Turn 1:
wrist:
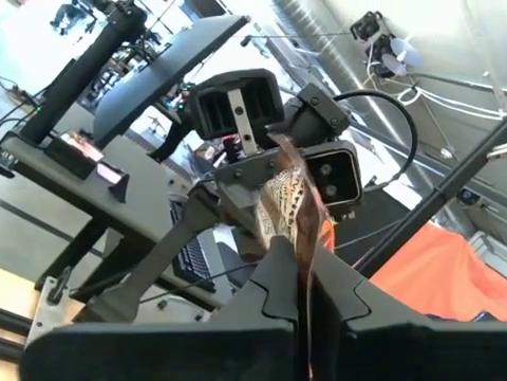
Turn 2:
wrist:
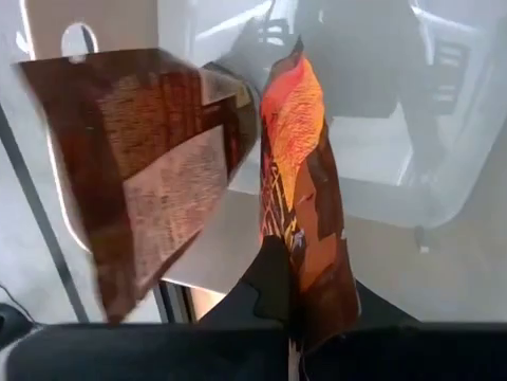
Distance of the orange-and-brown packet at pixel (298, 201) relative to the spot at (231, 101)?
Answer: 0.079 meters.
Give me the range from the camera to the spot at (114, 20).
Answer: 0.160 meters.
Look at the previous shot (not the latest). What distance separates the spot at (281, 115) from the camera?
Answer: 0.261 meters.
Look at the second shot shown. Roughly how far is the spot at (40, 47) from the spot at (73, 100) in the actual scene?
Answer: 0.066 meters.
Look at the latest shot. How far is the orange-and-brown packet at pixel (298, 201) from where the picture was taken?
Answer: 0.084 meters.
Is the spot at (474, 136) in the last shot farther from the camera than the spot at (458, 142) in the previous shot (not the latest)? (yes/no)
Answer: No.
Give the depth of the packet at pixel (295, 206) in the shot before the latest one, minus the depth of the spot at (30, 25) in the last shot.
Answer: -0.029 meters.
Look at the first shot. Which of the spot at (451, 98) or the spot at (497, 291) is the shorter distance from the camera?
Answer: The spot at (497, 291).
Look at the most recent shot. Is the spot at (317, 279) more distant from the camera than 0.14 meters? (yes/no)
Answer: No.
